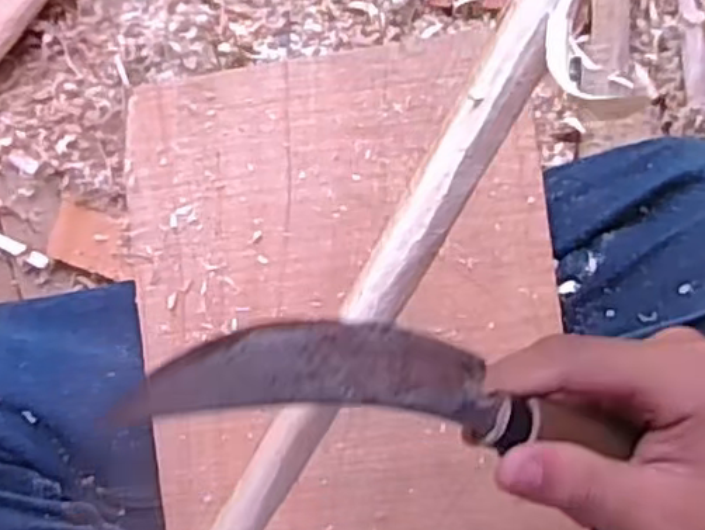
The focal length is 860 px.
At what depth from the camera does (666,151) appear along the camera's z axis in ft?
1.446

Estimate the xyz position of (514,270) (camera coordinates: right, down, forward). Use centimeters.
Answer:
(7.7, 0.4, 41.6)

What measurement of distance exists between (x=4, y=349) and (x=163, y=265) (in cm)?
9.0

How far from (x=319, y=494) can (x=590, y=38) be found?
36.5 cm

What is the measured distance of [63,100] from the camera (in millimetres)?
604

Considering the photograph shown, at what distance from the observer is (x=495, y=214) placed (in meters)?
0.420

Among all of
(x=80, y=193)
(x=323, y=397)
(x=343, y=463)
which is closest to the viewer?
(x=323, y=397)

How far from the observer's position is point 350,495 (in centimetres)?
40.6

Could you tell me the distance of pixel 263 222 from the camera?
42.0 cm

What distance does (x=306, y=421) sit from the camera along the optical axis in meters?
0.236

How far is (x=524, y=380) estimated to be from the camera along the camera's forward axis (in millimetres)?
256

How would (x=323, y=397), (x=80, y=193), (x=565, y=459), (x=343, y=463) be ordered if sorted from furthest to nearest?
(x=80, y=193) → (x=343, y=463) → (x=565, y=459) → (x=323, y=397)

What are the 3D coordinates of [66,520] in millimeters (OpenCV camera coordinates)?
(-136, 122, 394)

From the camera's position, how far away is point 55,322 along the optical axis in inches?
17.23

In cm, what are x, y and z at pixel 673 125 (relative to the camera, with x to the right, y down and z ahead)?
(21.4, -9.1, 60.4)

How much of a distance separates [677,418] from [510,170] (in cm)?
19.3

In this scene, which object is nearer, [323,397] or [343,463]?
[323,397]

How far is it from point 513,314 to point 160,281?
0.170 metres

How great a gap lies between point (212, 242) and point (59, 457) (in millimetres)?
128

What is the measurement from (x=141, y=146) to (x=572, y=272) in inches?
8.70

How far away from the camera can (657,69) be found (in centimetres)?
60.9

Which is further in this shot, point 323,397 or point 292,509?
point 292,509
